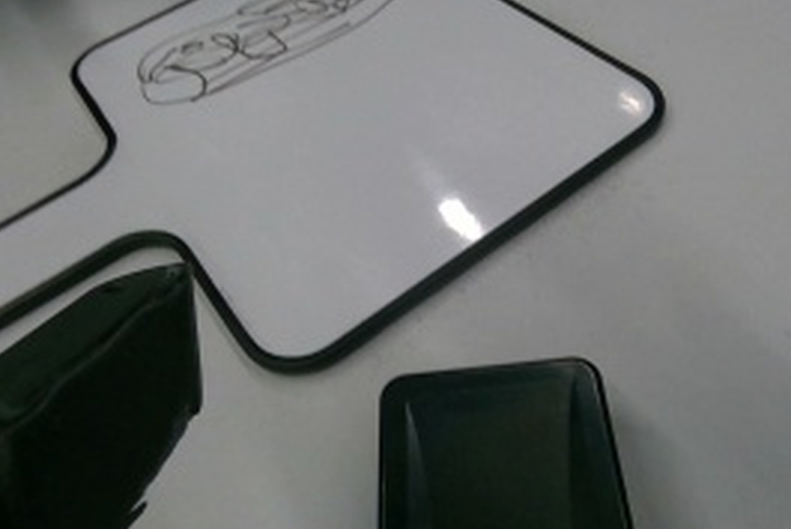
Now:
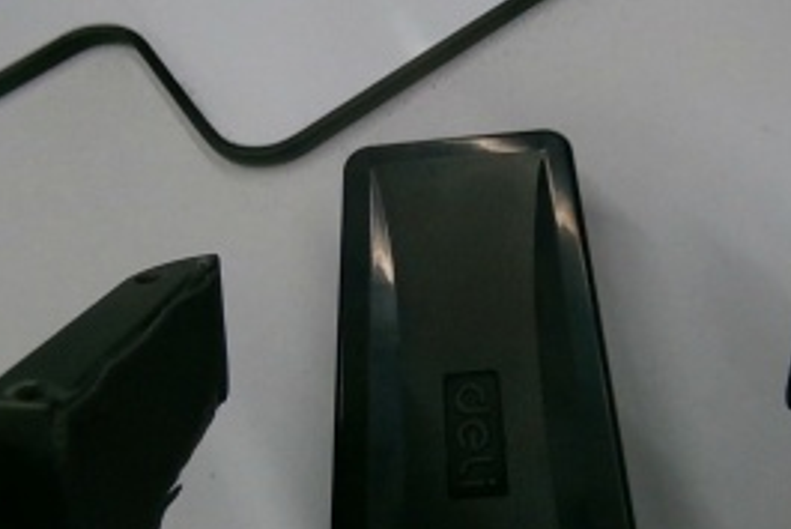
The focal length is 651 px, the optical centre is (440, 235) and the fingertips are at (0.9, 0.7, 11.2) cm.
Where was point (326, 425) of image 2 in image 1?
out of view
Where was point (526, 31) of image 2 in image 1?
[548, 234]
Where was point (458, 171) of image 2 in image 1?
[490, 399]
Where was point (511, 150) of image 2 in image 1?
[541, 377]
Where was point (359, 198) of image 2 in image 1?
[396, 426]
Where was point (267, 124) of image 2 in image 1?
[303, 332]
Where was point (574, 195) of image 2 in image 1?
[604, 413]
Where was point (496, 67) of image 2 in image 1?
[521, 270]
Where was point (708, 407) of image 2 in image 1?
out of view
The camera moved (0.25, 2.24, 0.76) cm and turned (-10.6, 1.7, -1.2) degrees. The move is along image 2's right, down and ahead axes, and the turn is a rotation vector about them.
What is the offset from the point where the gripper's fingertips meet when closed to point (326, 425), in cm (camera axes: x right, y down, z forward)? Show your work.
Same point in image 1: out of view, so can't triangulate
Depth: about 13.9 cm
Right of the camera = (x - centre x) * depth / focal length = (326 - 440) * 13.9 / 651 = -2.4 cm
Down from the camera = (y - centre y) * depth / focal length = (425 - 235) * 13.9 / 651 = 4.1 cm
From the fingertips = (right, down, depth) - fingertips = (-2.4, 4.1, 13.9) - (0.9, 0.7, 11.2) = (-3.3, 3.4, 2.7) cm
Between the fingers? no
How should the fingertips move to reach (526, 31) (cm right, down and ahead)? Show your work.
Same point in image 1: (548, 234)
Lens distortion: small
Corrected for the turn = (548, 234) rotated by (10.6, -1.7, 1.2) degrees = (531, 115)
Parallax in y = 115 - 31 = 84 px
Pixels from centre = 115 - 235 = -120 px
Depth = (focal length * move down - pixels from centre * move ahead) / parallax = (651 * 2.24 - (-120) * 0.76) / 84 = (1458.24 - (-91.2)) / 84 = 1549.44 / 84 = 18.4 cm
Right of the camera = (x - centre x) * depth / focal length = (526 - 440) * 18.4 / 651 = 2.4 cm
Down from the camera = (y - centre y) * depth / focal length = (31 - 235) * 18.4 / 651 = -5.8 cm
From the fingertips = (right, down, depth) - fingertips = (2.4, -5.8, 18.4) - (0.9, 0.7, 11.2) = (1.5, -6.5, 7.2) cm
Between the fingers? no
